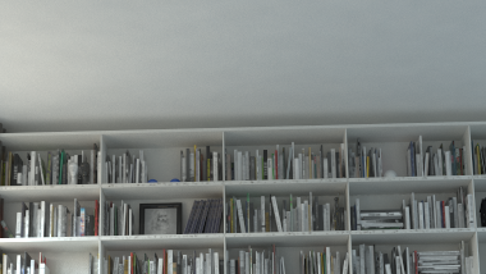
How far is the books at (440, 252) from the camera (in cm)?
774.2
